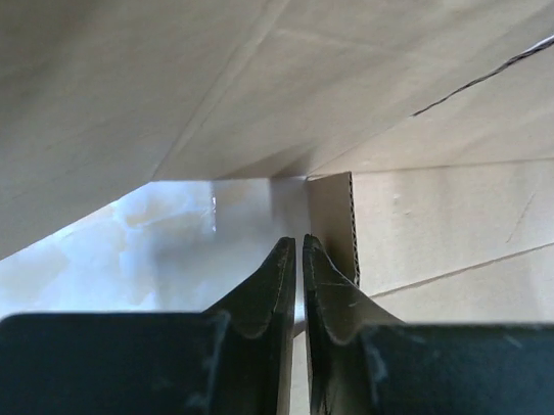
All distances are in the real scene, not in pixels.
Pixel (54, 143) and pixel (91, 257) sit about 2.2 inches from each other.
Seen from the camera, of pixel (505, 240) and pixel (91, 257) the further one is pixel (505, 240).
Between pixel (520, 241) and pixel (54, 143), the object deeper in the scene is pixel (520, 241).
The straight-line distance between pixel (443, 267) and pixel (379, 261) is 1.9 inches.
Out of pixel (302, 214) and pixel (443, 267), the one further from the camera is pixel (443, 267).
